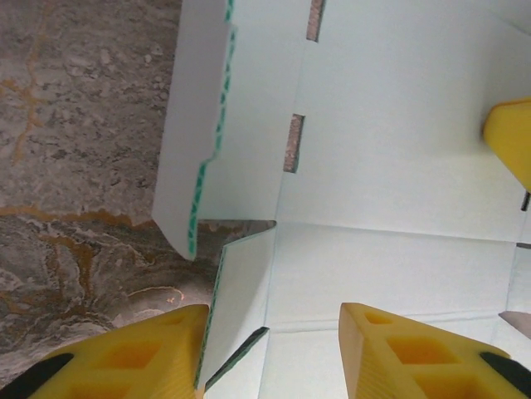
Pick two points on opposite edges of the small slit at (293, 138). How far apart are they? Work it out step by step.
Physical span ≈ 2.0 cm
Edges: (289, 172), (297, 115)
Span in pixels = sqrt((297 - 289)^2 + (172 - 115)^2) = 58 px
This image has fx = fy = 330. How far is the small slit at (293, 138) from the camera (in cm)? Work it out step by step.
Distance = focal length * physical span / span in pixels = 330 * 2.0 / 58 = 11.4 cm
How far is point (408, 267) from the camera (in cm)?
14.8
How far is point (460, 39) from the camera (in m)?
0.139
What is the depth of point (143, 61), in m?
0.092
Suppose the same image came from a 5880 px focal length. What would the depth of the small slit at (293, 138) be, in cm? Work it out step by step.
Distance = focal length * physical span / span in pixels = 5880 * 2.0 / 58 = 202.8 cm
